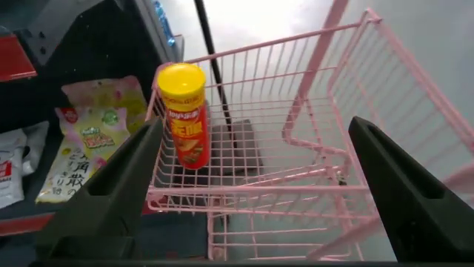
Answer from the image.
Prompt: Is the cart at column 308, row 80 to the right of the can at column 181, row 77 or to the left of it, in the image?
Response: Right

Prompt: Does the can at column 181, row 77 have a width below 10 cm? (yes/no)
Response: Yes

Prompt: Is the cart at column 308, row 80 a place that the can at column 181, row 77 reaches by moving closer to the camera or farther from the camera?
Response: Farther

